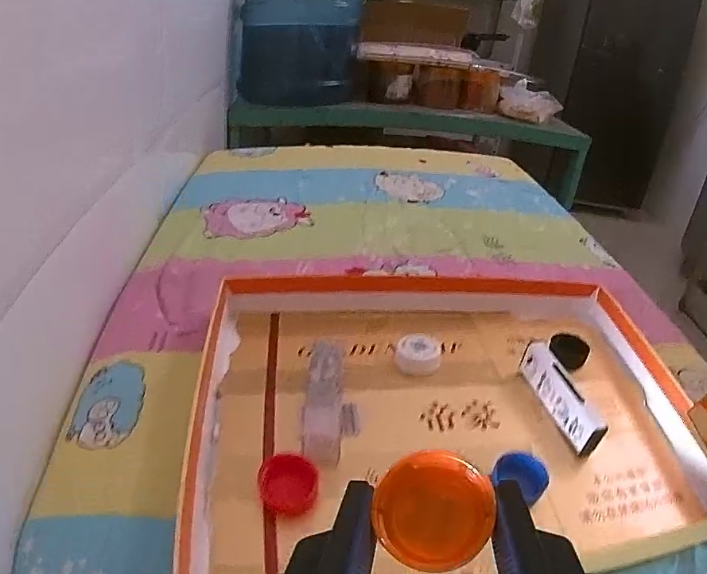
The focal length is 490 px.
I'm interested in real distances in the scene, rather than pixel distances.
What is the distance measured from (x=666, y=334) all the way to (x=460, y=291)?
0.206 meters

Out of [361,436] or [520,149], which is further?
[520,149]

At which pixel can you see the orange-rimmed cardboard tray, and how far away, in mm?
(410, 288), 361 mm

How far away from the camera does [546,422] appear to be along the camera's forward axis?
0.275 meters

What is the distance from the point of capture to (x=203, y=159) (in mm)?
708

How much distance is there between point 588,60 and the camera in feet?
5.621

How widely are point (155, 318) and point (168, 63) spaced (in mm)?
338

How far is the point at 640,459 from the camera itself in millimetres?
251

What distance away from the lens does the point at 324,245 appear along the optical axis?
46.2 cm

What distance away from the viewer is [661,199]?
2.066 m

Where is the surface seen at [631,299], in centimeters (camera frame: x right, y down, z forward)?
(27.0, 0.5, 42.4)

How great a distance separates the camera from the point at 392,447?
25.6 centimetres

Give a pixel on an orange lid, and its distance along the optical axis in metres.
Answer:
(434, 511), 0.108 metres

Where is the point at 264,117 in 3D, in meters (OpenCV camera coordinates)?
(-0.192, -0.356, 0.969)

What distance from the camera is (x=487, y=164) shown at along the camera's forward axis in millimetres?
740

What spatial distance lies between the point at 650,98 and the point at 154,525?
2346mm

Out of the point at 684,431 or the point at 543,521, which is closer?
the point at 543,521

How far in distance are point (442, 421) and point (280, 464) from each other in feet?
0.325

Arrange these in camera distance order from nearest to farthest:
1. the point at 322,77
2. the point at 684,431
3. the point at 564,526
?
1. the point at 564,526
2. the point at 684,431
3. the point at 322,77
